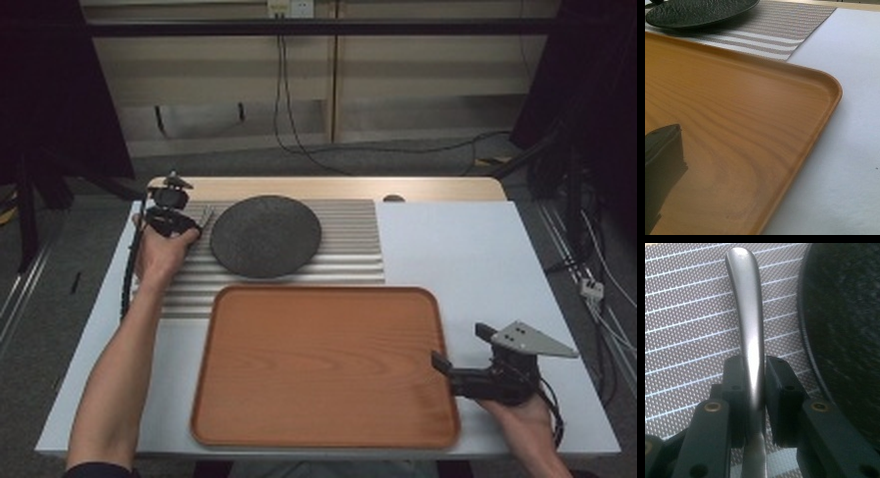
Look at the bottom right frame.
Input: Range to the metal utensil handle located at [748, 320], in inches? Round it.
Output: 4in or so.
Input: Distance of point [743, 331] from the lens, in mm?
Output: 97mm, roughly.
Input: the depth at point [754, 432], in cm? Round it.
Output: About 9cm.
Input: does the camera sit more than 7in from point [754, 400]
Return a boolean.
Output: False
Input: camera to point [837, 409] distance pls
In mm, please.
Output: Around 73mm.
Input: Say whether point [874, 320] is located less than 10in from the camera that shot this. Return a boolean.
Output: True
